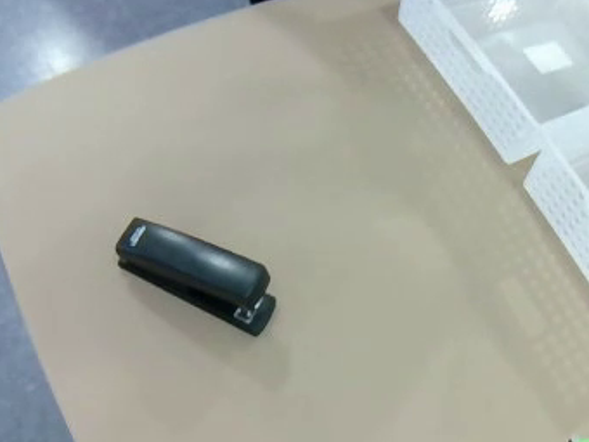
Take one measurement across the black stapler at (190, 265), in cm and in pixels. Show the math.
Actual size ≈ 12.1 cm
Opposite edges: (123, 232), (273, 307)
Size in pixels = √((273 − 123)² + (307 − 232)²) = 168 px
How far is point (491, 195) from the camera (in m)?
0.535
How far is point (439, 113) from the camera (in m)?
0.558
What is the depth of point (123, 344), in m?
0.436
